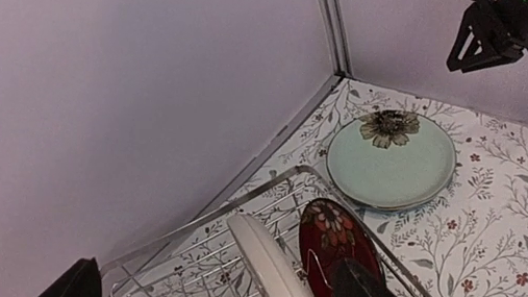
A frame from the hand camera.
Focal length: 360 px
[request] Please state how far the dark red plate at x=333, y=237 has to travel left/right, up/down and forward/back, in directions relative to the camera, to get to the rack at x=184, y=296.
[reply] Left 166 mm, then down 133 mm, then forward 108 mm
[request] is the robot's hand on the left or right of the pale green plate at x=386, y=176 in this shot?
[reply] Left
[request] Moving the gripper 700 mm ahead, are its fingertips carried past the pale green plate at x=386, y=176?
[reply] Yes
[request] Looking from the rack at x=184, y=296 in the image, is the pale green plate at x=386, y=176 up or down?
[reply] Up
